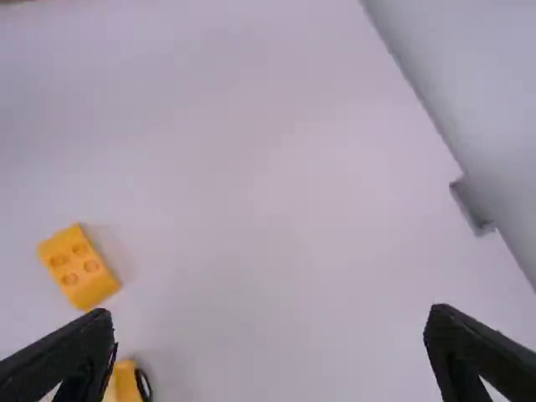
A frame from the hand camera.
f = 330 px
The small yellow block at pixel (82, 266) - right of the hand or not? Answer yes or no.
No.
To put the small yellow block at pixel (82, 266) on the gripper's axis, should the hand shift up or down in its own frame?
Down.
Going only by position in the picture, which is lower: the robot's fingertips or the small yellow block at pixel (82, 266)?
The robot's fingertips.
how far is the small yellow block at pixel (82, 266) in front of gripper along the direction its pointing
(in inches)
4.8 inches.
